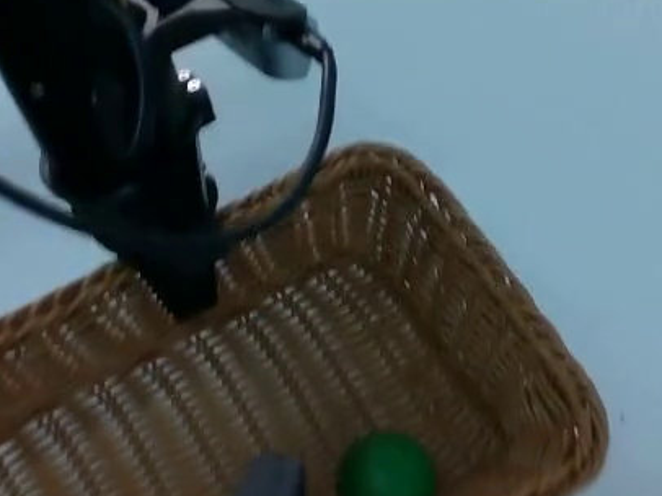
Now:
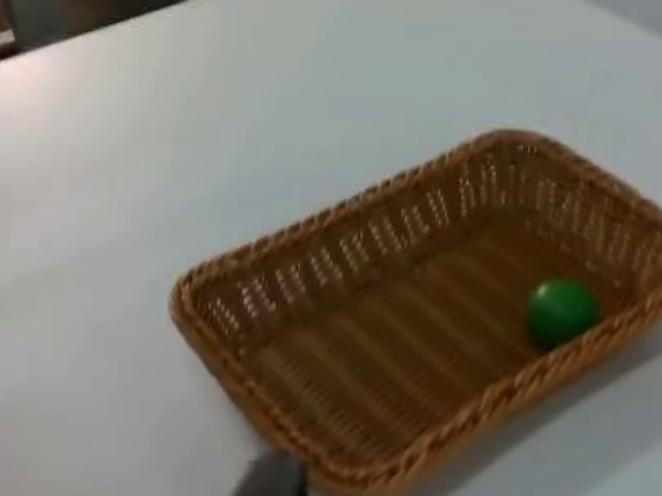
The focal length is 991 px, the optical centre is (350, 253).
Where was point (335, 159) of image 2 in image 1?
hidden
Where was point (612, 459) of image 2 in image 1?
out of view
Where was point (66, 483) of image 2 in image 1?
out of view
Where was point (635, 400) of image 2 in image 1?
out of view
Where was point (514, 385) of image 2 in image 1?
out of view
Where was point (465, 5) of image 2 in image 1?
out of view
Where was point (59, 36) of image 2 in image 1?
out of view
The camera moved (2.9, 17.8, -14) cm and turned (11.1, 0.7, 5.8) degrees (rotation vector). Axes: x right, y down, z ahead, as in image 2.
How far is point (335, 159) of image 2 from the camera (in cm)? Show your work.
Same point in image 1: hidden, so can't triangulate
Estimated depth ≈ 79.6 cm
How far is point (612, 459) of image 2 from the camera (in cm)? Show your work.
Same point in image 1: out of view, so can't triangulate
Estimated depth ≈ 56.1 cm
